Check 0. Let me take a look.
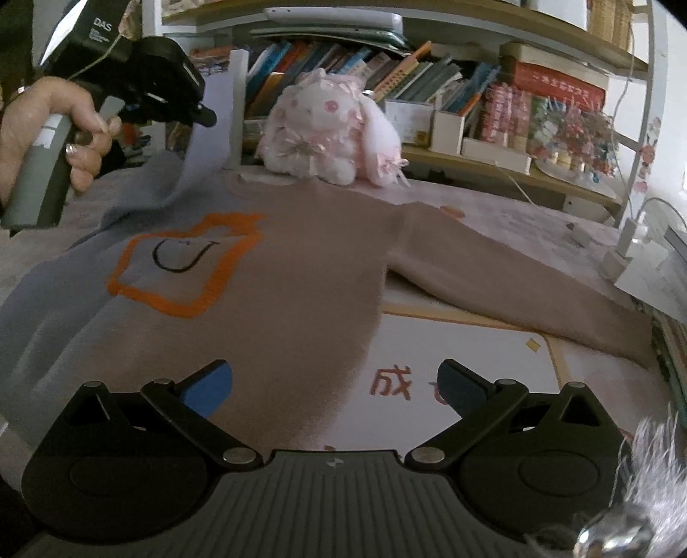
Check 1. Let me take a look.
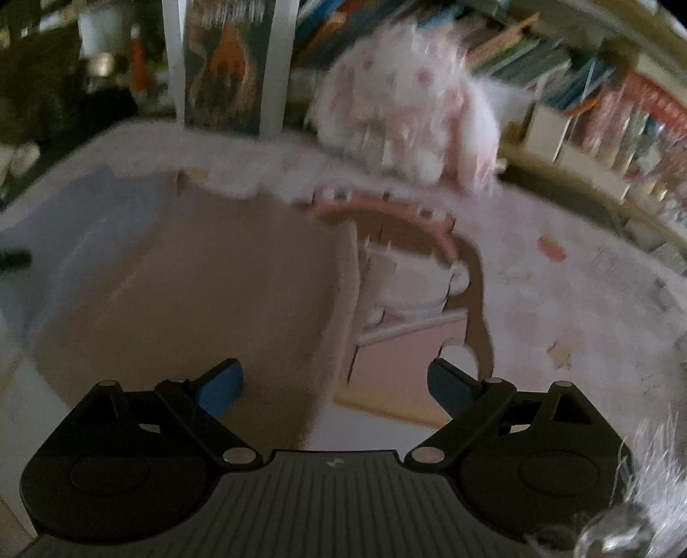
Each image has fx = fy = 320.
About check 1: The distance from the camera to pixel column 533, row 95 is 12.9 in.
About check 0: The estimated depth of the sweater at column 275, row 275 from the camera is 10.6 in.
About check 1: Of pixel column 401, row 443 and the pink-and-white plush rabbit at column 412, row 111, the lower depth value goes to pixel column 401, row 443.
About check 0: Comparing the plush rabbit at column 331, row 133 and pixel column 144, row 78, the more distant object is the plush rabbit at column 331, row 133.
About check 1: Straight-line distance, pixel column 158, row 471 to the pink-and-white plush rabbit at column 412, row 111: 13.3 in.
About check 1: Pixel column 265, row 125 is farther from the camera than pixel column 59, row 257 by 6.5 in.
